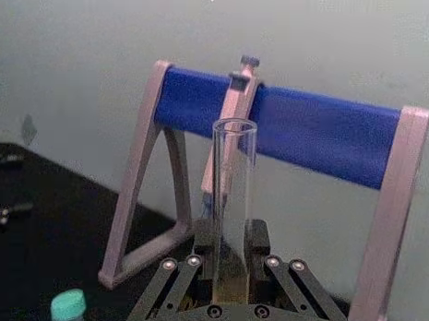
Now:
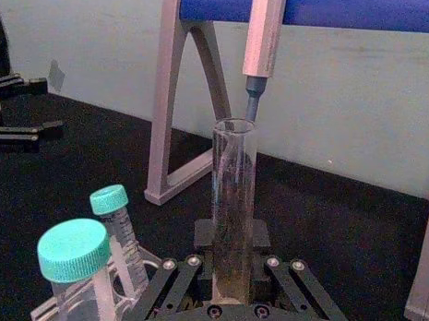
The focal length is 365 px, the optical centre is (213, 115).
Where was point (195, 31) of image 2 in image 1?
[167, 131]
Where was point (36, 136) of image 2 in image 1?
[5, 219]
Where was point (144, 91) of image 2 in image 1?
[112, 163]
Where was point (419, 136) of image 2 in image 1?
[351, 247]
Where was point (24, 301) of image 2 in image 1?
out of view
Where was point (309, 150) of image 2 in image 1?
hidden
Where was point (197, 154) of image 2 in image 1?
[155, 235]
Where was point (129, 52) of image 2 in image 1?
[104, 125]
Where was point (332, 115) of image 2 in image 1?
[280, 216]
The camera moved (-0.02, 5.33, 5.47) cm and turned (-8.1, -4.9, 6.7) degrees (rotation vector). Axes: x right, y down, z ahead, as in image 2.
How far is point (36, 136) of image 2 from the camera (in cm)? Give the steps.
Match in image 1: (5, 219)
Lens distortion: small
Corrected for the turn = (5, 219) rotated by (8.1, 4.9, -6.7) degrees = (60, 182)
Parallax in y = 182 - 136 = 46 px
Pixels from centre = 182 - 115 = 67 px
Depth = (focal length · move down - pixels from centre · move ahead) / parallax = (365 · 5.33 - 67 · 5.47) / 46 = (1945.45 - 366.49) / 46 = 1578.96 / 46 = 34.3 cm
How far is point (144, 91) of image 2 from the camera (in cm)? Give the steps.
Match in image 1: (112, 163)
Lens distortion: small
Corrected for the turn = (112, 163) rotated by (8.1, 4.9, -6.7) degrees = (149, 120)
Parallax in y = 120 - 91 = 29 px
Pixels from centre = 120 - 115 = 5 px
Depth = (focal length · move down - pixels from centre · move ahead) / parallax = (365 · 5.33 - 5 · 5.47) / 29 = (1945.45 - 27.35) / 29 = 1918.1 / 29 = 66.1 cm
